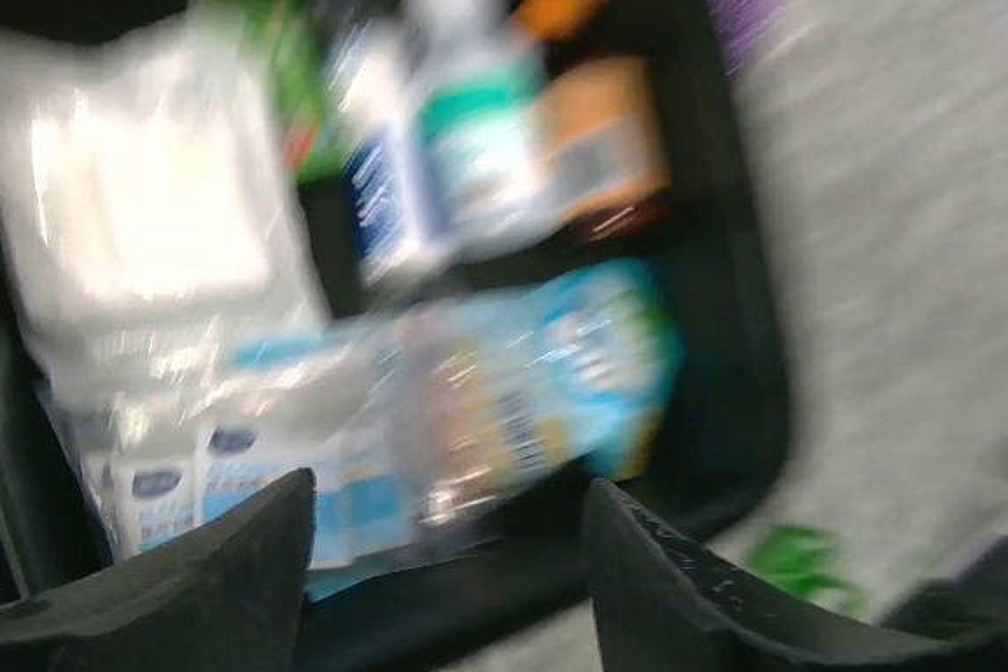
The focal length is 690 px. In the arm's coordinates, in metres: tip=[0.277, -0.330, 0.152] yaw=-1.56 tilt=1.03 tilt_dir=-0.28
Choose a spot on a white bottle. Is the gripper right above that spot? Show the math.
White bottle: at (483, 67)
Where the gripper would land: (339, 480)
Error right in the picture ≈ 0.040 m
Error up in the picture ≈ 0.144 m
Picture right, in the arm's axes = (cos(yaw), sin(yaw)) = (cos(-1.56), sin(-1.56)) = (0.011, -1.000)
Picture up, in the arm's axes = (-sin(yaw), cos(yaw)) = (1.000, 0.011)
Move = error right * picture right + error up * picture up = 0.040 * (0.011, -1.000) + 0.144 * (1.000, 0.011) = (0.144, -0.038) m
Goal = tip + move = (0.277, -0.330) + (0.144, -0.038) = (0.421, -0.368) m
Distance to move = sqrt(0.144^2 + (-0.038)^2) = 0.149 m
Lined up (within 0.02 m)? 0.149 >= 0.02, so no
